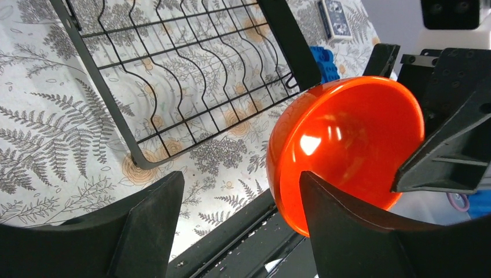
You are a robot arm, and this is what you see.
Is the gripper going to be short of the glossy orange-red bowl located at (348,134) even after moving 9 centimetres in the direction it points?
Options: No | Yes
No
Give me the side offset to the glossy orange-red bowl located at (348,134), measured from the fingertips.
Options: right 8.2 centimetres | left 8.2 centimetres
right 8.2 centimetres
